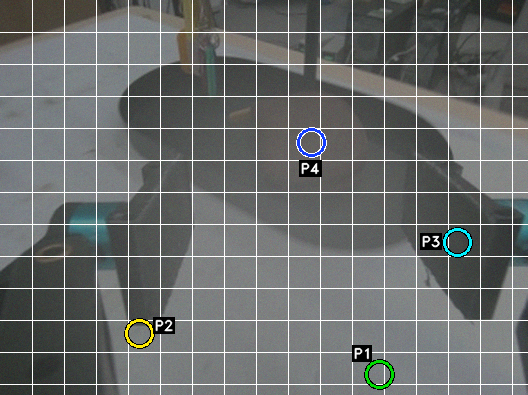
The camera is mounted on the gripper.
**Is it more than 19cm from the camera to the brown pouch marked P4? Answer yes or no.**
Yes.

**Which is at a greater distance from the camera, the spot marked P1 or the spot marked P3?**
Between the spot marked P1 and the spot marked P3, the object deeper in the scene is the spot marked P1.

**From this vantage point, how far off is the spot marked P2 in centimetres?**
The image puts the spot marked P2 at a depth of 19.7cm.

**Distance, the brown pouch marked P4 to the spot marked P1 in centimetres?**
The actual distance between the brown pouch marked P4 and the spot marked P1 is close to 15.8cm.

